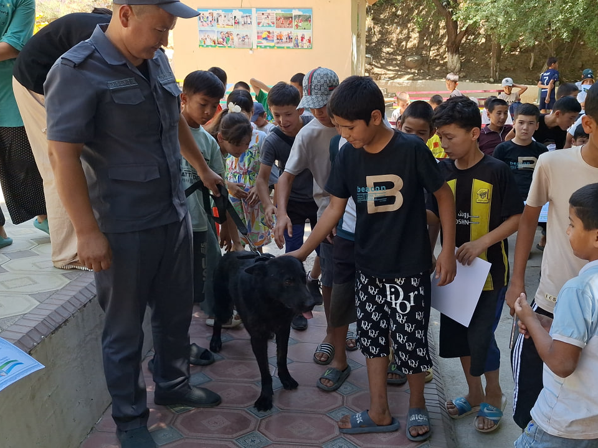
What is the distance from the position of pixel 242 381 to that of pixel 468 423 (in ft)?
4.61

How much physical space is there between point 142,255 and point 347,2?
10.4 meters

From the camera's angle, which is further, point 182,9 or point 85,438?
point 85,438

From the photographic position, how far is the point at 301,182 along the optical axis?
13.3ft

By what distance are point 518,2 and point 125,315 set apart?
2033cm

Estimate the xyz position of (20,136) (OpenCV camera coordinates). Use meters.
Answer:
(-1.90, -0.60, 3.98)

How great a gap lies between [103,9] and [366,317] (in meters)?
2.54

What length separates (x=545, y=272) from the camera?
7.84 ft

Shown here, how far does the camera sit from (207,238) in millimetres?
4032

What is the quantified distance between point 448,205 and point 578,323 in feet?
3.47

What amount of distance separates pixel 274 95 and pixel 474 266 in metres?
1.94

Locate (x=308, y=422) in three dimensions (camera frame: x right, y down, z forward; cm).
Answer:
(6, 110, 313)

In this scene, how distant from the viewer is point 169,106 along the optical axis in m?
2.71

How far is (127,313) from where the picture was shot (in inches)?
105

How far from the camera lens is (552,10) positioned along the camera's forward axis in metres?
18.3

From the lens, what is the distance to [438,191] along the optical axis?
269cm

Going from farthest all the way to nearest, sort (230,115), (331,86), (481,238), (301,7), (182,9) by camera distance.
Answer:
1. (301,7)
2. (230,115)
3. (331,86)
4. (481,238)
5. (182,9)

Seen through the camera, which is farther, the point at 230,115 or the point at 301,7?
the point at 301,7

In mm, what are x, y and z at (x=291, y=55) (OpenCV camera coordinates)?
(-149, -3673, 12246)

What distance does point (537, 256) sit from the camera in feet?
19.8

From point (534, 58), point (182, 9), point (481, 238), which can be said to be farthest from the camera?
point (534, 58)

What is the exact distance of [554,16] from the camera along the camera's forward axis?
18.3 metres
